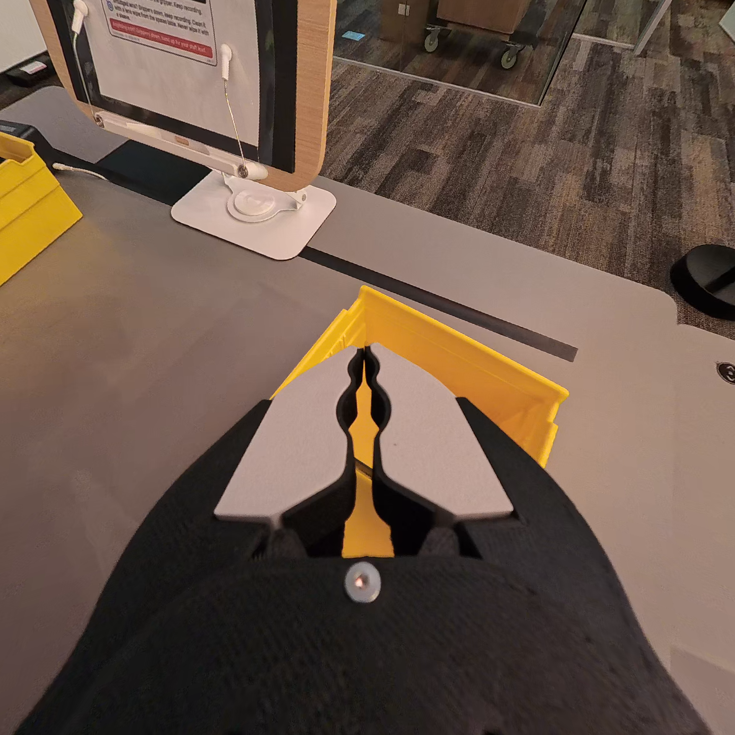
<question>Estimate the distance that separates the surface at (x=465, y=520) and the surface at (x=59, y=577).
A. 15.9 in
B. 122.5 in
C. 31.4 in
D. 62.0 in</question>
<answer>A</answer>
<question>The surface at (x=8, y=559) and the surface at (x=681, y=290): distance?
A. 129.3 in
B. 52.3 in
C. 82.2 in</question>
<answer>C</answer>
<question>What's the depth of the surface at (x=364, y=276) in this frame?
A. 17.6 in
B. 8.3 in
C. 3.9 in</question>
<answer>A</answer>
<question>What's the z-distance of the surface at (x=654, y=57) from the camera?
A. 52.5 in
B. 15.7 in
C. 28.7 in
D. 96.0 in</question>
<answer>D</answer>
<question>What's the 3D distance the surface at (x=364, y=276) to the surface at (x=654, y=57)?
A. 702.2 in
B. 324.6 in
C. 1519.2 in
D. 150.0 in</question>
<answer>D</answer>
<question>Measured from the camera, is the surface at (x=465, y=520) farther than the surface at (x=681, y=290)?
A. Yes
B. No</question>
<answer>B</answer>
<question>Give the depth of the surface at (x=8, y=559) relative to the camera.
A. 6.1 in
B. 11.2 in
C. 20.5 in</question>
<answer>B</answer>
